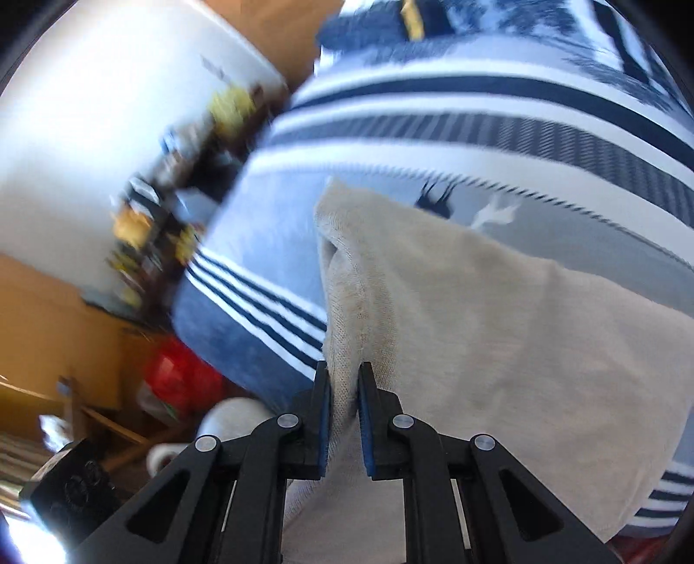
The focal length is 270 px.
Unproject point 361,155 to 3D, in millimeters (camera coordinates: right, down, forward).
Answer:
(31, -258, 428)

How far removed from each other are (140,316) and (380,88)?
1447mm

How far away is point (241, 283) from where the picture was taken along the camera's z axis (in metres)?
0.47

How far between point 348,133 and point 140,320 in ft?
4.36

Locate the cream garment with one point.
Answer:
(477, 313)

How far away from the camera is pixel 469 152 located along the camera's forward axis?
0.32 meters

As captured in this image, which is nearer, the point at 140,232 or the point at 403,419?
the point at 403,419

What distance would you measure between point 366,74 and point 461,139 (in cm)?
45.1

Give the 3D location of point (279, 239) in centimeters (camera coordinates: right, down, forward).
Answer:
(-11.4, -10.5, 45.6)

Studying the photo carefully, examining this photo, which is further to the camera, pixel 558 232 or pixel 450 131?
pixel 450 131

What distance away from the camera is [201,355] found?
47.9 cm

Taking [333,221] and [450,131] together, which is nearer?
[333,221]

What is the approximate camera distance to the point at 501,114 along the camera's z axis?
0.30m

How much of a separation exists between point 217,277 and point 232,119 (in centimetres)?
121.3

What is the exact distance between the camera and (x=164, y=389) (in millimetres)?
937

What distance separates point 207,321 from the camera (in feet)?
1.63

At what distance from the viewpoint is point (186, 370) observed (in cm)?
98.0

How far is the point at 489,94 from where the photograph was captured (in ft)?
1.07
